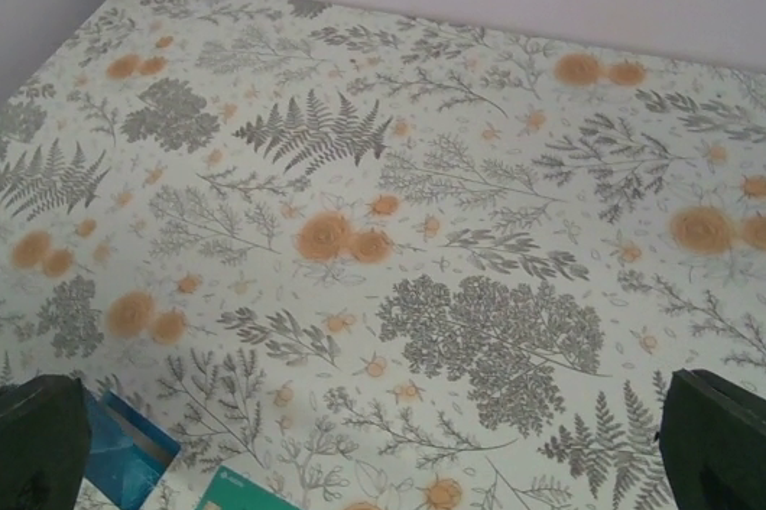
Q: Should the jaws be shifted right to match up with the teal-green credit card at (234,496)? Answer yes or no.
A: No
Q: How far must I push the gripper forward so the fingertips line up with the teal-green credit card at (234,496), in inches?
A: 8.1 inches
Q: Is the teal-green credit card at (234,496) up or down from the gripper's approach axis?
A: Down
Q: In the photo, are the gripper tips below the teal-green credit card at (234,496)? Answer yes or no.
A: No
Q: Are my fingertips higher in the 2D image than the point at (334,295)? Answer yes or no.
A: No
